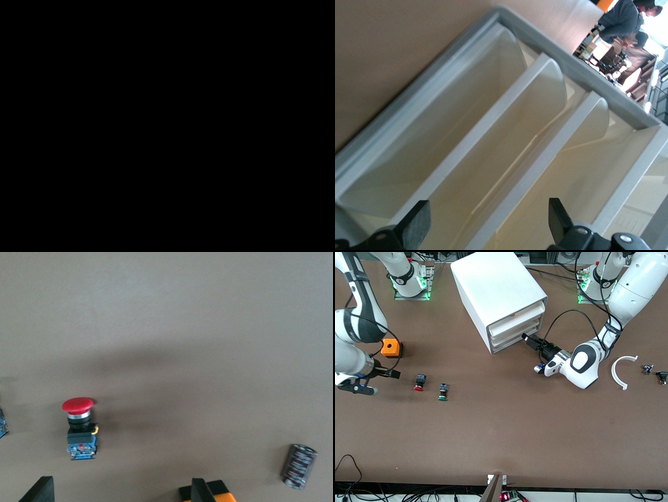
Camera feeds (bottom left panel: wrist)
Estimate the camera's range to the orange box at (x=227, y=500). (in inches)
12.8 inches.
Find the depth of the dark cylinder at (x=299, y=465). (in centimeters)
34.1 centimeters.
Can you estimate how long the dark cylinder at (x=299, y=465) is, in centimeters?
6.6 centimeters.
